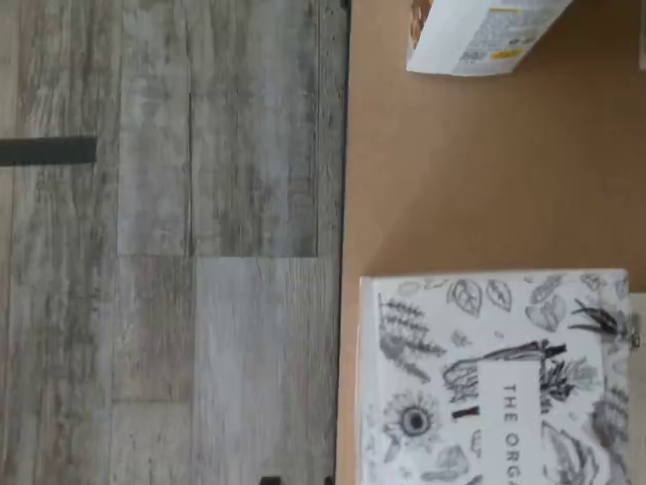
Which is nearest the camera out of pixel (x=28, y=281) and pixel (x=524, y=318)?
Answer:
pixel (x=524, y=318)
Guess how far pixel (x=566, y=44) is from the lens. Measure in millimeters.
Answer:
338 mm
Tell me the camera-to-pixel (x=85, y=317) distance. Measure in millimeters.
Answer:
409 mm
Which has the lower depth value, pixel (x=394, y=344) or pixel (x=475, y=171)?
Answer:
pixel (x=394, y=344)
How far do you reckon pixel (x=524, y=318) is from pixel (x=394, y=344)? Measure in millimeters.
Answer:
32 mm
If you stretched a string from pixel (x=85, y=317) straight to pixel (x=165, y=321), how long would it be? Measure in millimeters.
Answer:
53 mm
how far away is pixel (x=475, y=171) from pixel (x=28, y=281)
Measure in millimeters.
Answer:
299 mm
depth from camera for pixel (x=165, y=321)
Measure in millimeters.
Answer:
408 mm
